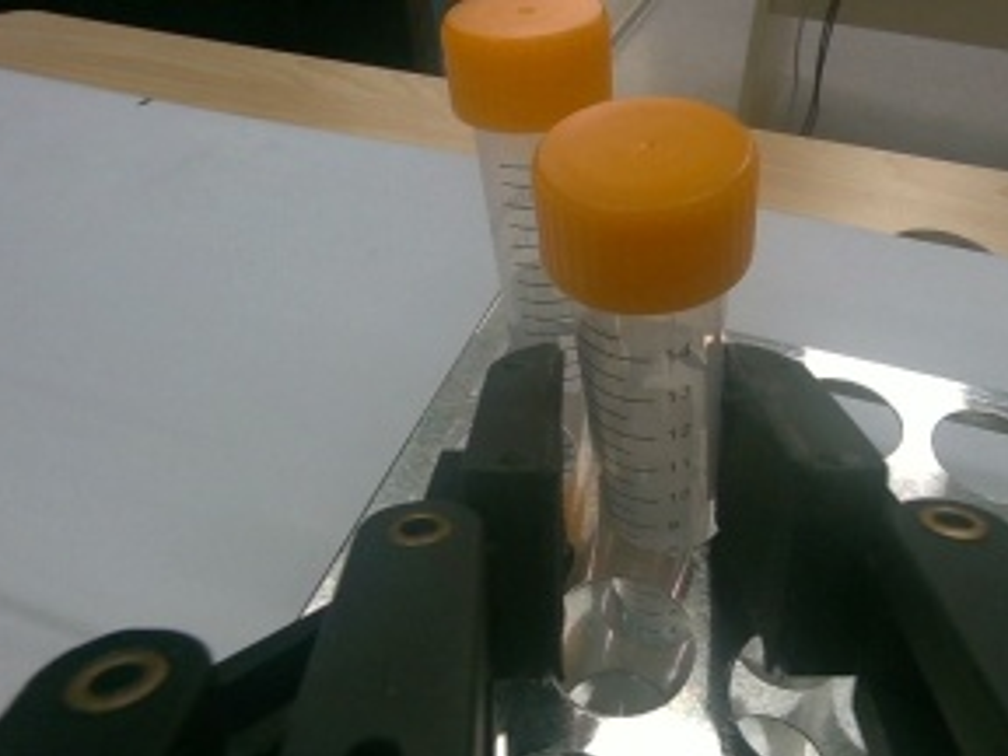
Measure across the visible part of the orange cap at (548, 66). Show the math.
True size ≈ 2.0 cm
Opposite edges: (446, 66), (610, 66)
Size in the image = 610 − 446 = 164 px
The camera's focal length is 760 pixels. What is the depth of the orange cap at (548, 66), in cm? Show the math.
Distance = focal length × true size ÷ size in the image = 760 × 2.0 ÷ 164 = 9.3 cm
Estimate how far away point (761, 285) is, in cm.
25.8
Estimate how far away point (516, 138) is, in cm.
9.5
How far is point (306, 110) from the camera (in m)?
0.378
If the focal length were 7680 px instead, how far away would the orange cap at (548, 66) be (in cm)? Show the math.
Distance = focal length × true size ÷ size in the image = 7680 × 2.0 ÷ 164 = 93.7 cm
